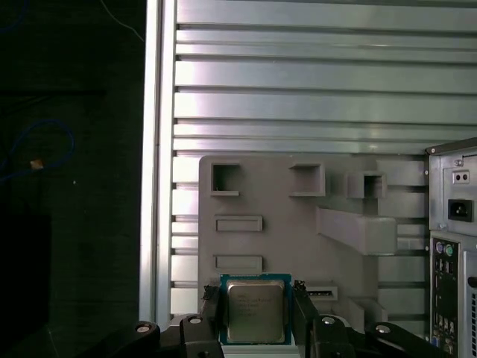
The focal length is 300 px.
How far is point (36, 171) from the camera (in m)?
1.19
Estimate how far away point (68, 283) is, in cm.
117.3
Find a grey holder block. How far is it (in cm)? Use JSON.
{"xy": [371, 235], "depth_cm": 21.8}
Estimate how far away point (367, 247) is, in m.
0.22
